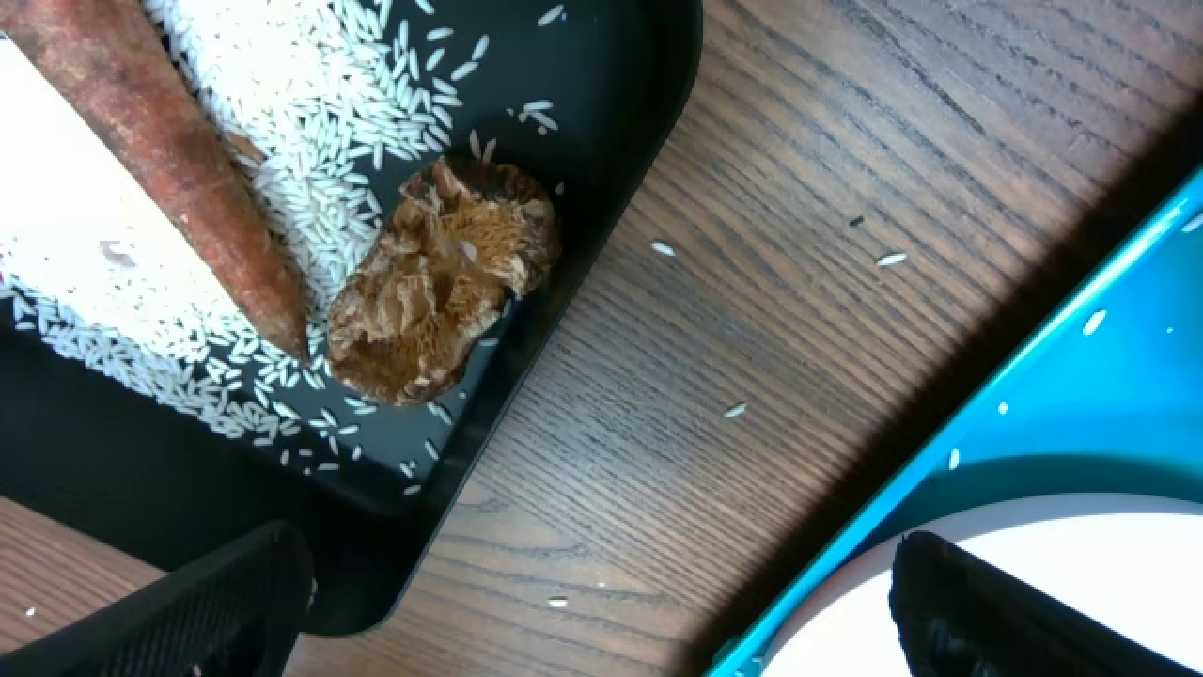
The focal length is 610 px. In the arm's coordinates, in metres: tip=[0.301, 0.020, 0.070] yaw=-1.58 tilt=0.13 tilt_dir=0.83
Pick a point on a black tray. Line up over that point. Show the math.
Black tray: pixel (119, 467)
Going straight down, the gripper lands at: (627, 360)
Error right in the picture ~ -0.144 m
Error up in the picture ~ -0.031 m
Picture right, in the arm's axes = (cos(yaw), sin(yaw)) = (cos(-1.58), sin(-1.58)) = (-0.009, -1.000)
Picture up, in the arm's axes = (-sin(yaw), cos(yaw)) = (1.000, -0.009)
Move = error right * picture right + error up * picture up = -0.144 * (-0.009, -1.000) + (-0.031) * (1.000, -0.009) = (-0.030, 0.144) m
Target = tip + move = (0.301, 0.020) + (-0.030, 0.144) = (0.271, 0.164) m
Length of the move = sqrt((-0.030)**2 + 0.144**2) = 0.147 m
Already lined up (within 0.02 m)? 0.147 >= 0.02, so no
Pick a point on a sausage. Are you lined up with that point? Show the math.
Sausage: pixel (89, 44)
Going straight down, the gripper lands at: (627, 360)
Error right in the picture ~ -0.113 m
Error up in the picture ~ 0.077 m
Picture right, in the arm's axes = (cos(yaw), sin(yaw)) = (cos(-1.58), sin(-1.58)) = (-0.009, -1.000)
Picture up, in the arm's axes = (-sin(yaw), cos(yaw)) = (1.000, -0.009)
Move = error right * picture right + error up * picture up = -0.113 * (-0.009, -1.000) + 0.077 * (1.000, -0.009) = (0.078, 0.112) m
Target = tip + move = (0.301, 0.020) + (0.078, 0.112) = (0.379, 0.132) m
Length of the move = sqrt(0.078**2 + 0.112**2) = 0.136 m
Lined up (within 0.02 m)? 0.136 >= 0.02, so no
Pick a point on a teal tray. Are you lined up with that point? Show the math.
Teal tray: pixel (1079, 422)
Going straight down, the gripper lands at: (627, 360)
Error right in the picture ~ 0.118 m
Error up in the picture ~ -0.009 m
Picture right, in the arm's axes = (cos(yaw), sin(yaw)) = (cos(-1.58), sin(-1.58)) = (-0.009, -1.000)
Picture up, in the arm's axes = (-sin(yaw), cos(yaw)) = (1.000, -0.009)
Move = error right * picture right + error up * picture up = 0.118 * (-0.009, -1.000) + (-0.009) * (1.000, -0.009) = (-0.010, -0.118) m
Target = tip + move = (0.301, 0.020) + (-0.010, -0.118) = (0.291, -0.098) m
Length of the move = sqrt((-0.010)**2 + (-0.118)**2) = 0.118 m
Lined up (within 0.02 m)? 0.118 >= 0.02, so no
